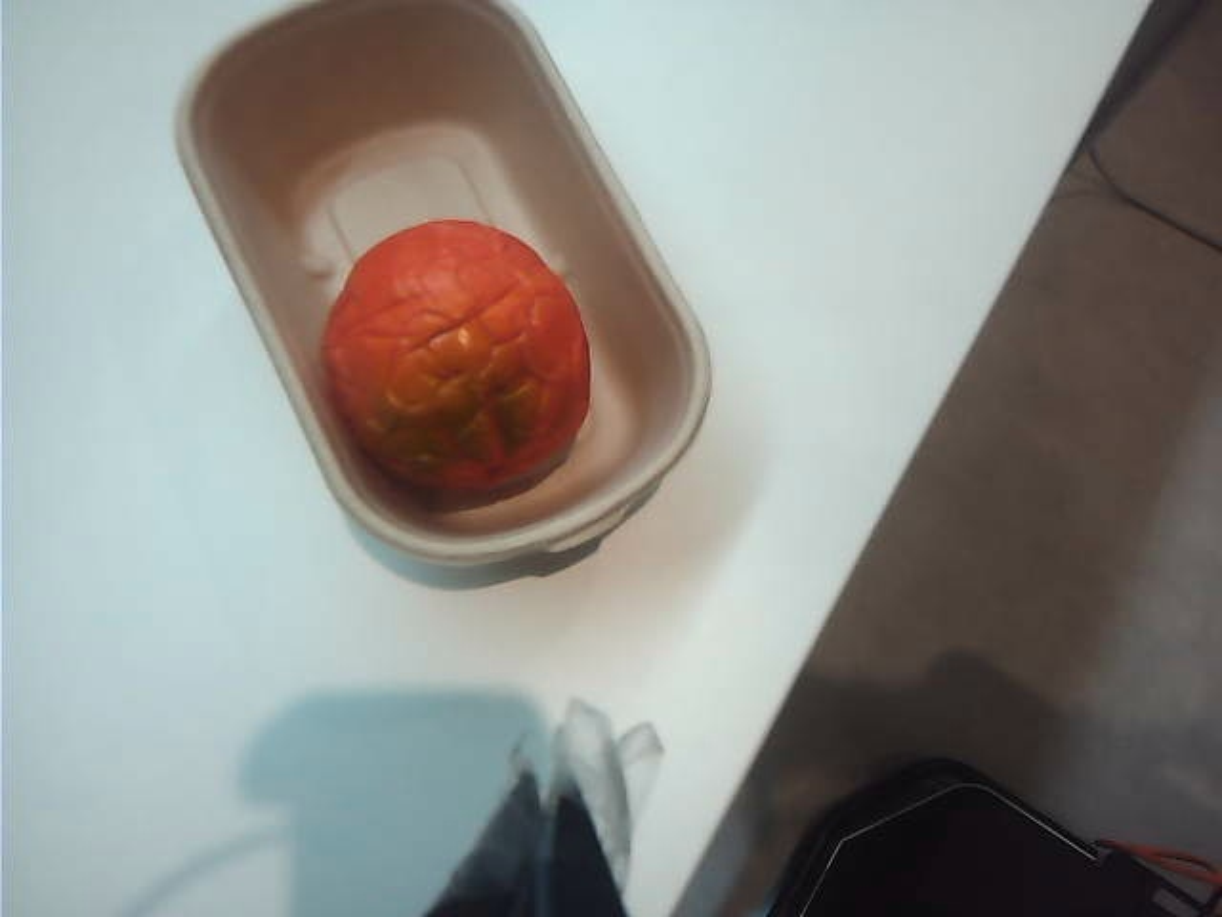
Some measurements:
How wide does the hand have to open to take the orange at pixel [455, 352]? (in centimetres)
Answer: 6.8 centimetres
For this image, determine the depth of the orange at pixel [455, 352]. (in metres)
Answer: 0.215 metres
